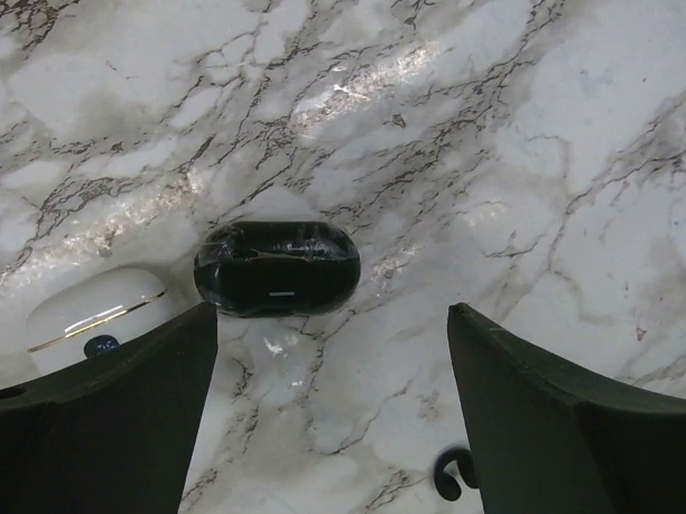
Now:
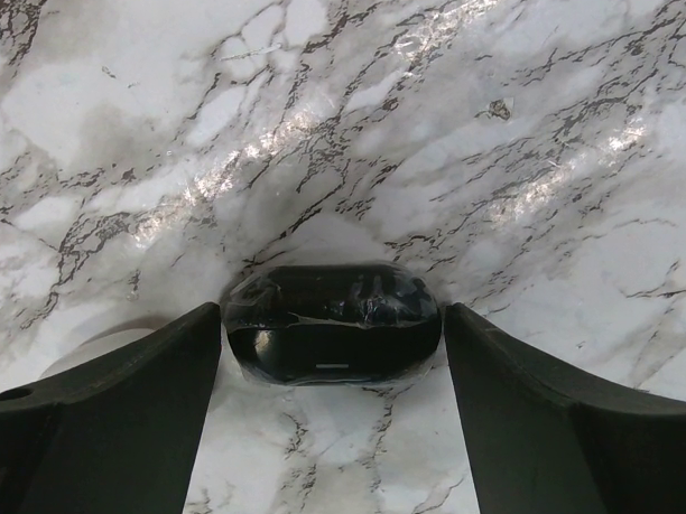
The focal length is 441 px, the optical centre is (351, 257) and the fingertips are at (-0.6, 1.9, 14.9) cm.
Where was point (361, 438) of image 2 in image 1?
[297, 379]
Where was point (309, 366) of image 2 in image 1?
[264, 295]
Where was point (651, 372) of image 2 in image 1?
[505, 314]
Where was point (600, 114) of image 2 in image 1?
[461, 129]
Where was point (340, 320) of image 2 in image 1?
[290, 254]
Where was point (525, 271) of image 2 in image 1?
[418, 236]
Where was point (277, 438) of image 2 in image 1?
[226, 383]
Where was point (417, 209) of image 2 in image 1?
[344, 187]
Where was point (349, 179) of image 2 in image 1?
[295, 162]
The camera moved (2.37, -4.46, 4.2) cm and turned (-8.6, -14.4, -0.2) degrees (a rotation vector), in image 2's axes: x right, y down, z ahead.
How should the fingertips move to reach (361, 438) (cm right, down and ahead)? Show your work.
In image 1: (297, 379)
Lens distortion: small
Corrected for the turn = (297, 379) rotated by (8.6, 14.4, 0.2) degrees = (408, 310)
Parallax in y = 310 - 438 = -128 px
Pixels from centre = 310 - 257 = 53 px
Depth = (focal length * move down - pixels from centre * move ahead) / parallax = (441 * (-4.46) - 53 * 4.2) / (-128) = (-1966.86 - 222.6) / (-128) = -2189.46 / (-128) = 17.1 cm
Right of the camera = (x - centre x) * depth / focal length = (361 - 351) * 17.1 / 441 = 0.4 cm
Down from the camera = (y - centre y) * depth / focal length = (438 - 257) * 17.1 / 441 = 7.0 cm
From the fingertips = (right, down, depth) - fingertips = (0.4, 7.0, 17.1) - (-0.6, 1.9, 14.9) = (1.0, 5.1, 2.2) cm
Between the fingers? no
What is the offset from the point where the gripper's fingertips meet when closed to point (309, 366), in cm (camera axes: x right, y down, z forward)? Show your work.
In image 1: (264, 295)
Lens distortion: small
Corrected for the turn = (264, 295) rotated by (8.6, 14.4, 0.2) degrees = (376, 228)
Parallax in y = 228 - 366 = -138 px
Pixels from centre = 228 - 257 = -29 px
Depth = (focal length * move down - pixels from centre * move ahead) / parallax = (441 * (-4.46) - (-29) * 4.2) / (-138) = (-1966.86 - (-121.8)) / (-138) = -1845.06 / (-138) = 13.4 cm
Right of the camera = (x - centre x) * depth / focal length = (309 - 351) * 13.4 / 441 = -1.3 cm
Down from the camera = (y - centre y) * depth / focal length = (366 - 257) * 13.4 / 441 = 3.3 cm
From the fingertips = (right, down, depth) - fingertips = (-1.3, 3.3, 13.4) - (-0.6, 1.9, 14.9) = (-0.7, 1.4, -1.5) cm
Between the fingers? yes
